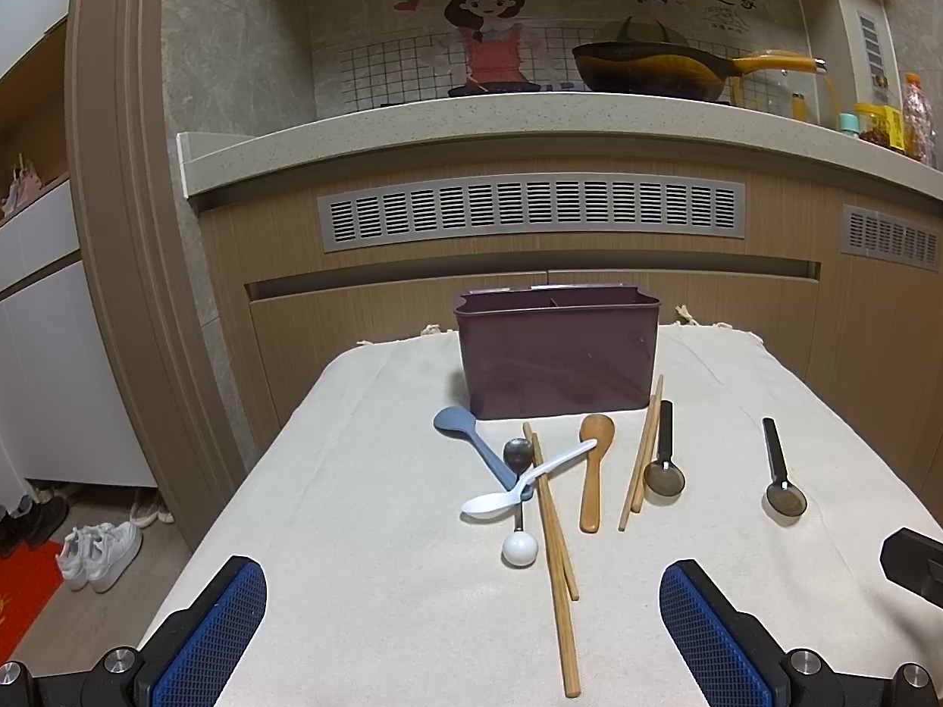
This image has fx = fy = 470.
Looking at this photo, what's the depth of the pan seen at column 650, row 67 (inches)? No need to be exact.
22
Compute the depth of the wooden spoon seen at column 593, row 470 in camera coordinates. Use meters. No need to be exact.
0.34
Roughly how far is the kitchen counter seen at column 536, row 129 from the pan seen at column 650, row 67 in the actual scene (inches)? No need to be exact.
14
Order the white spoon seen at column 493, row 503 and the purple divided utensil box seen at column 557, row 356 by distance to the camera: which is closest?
white spoon
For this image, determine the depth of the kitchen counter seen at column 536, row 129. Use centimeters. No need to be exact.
48
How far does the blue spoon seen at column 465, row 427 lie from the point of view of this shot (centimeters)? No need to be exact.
41
